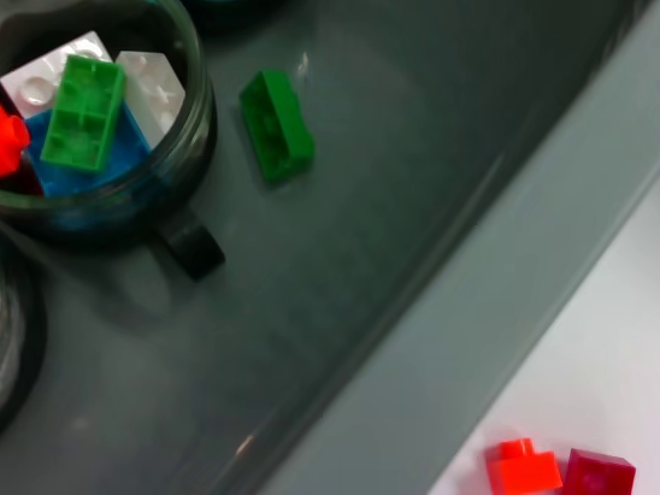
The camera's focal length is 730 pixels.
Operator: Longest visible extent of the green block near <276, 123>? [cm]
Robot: 3.3 centimeters
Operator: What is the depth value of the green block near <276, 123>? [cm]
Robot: 22.6 centimeters
